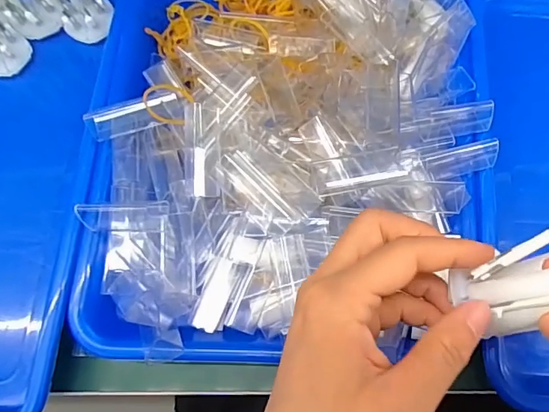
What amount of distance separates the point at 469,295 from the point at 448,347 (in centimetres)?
3.7

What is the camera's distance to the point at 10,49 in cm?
36.6

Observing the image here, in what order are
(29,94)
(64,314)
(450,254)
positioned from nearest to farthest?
(450,254), (64,314), (29,94)

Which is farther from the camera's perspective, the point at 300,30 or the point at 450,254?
the point at 300,30

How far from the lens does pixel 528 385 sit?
0.804 feet

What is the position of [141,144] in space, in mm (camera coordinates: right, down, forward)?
(-80, -38, 306)

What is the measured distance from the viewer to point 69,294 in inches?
11.46

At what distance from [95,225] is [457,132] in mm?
243

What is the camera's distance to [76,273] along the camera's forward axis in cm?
29.6

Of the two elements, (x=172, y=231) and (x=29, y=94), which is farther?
(x=29, y=94)

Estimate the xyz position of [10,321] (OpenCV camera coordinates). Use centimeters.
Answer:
(-16.6, 7.6, 32.1)

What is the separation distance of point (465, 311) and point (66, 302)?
0.230 m

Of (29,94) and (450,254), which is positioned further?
(29,94)

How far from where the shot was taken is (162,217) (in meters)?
0.288

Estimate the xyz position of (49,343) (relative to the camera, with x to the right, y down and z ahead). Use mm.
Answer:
(-126, 80, 282)

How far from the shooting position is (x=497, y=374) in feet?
0.814

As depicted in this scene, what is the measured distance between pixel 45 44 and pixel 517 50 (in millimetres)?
368

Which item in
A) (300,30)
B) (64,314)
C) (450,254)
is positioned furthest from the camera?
(300,30)

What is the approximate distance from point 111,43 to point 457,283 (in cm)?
28.6

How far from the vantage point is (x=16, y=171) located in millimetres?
351

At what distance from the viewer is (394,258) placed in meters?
0.175

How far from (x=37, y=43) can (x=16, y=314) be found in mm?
202

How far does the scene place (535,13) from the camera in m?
0.349
